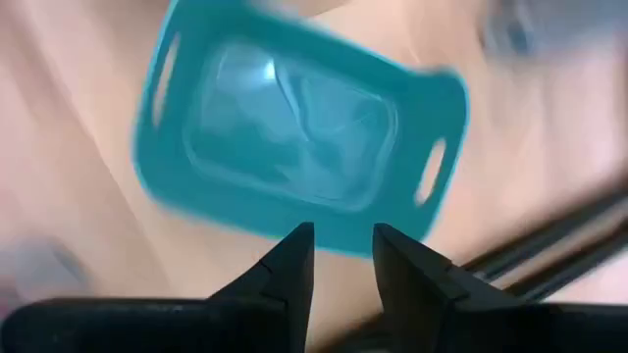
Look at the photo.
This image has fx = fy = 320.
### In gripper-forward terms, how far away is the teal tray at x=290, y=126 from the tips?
17.4 centimeters

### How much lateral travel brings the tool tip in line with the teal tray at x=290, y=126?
Left 3.2 centimeters

